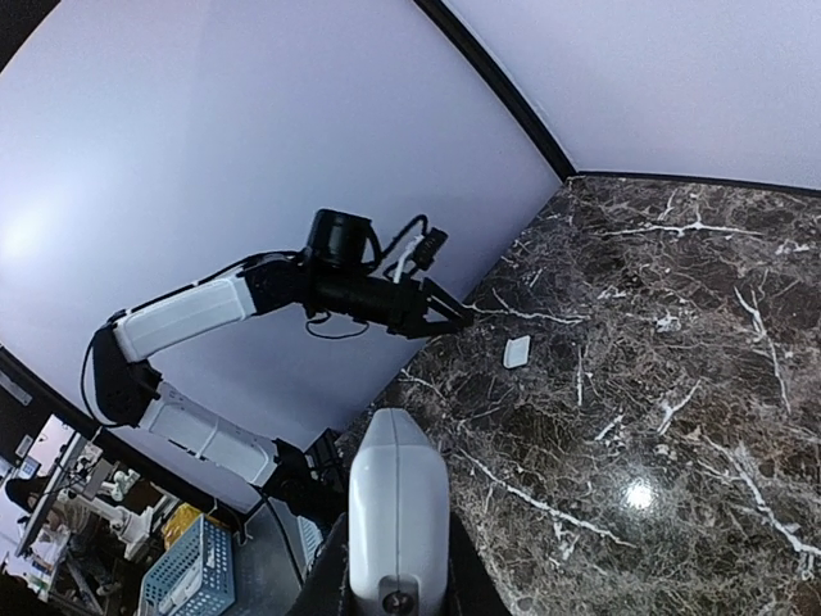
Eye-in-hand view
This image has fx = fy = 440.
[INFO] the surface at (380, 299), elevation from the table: 206 mm.
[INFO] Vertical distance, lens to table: 405 mm.
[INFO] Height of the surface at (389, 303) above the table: 195 mm.
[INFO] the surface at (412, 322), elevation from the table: 166 mm.
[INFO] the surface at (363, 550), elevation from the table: 358 mm.
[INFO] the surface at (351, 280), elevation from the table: 243 mm.
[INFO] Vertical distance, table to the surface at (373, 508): 361 mm.
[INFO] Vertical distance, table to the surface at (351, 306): 223 mm.
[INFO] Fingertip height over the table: 334 mm.
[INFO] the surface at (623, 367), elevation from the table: 0 mm.
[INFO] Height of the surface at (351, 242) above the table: 275 mm.
